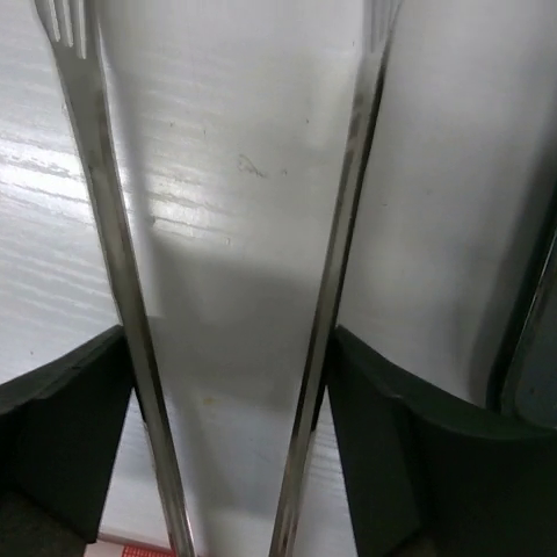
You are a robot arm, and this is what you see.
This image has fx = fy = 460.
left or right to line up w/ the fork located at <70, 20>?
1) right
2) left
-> 2) left
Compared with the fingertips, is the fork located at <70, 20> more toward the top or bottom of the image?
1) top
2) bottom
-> 1) top
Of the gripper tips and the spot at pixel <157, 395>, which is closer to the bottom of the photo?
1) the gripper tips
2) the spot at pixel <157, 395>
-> 2) the spot at pixel <157, 395>
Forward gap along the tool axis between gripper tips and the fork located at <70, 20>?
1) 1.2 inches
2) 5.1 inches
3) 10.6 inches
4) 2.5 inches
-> 4) 2.5 inches
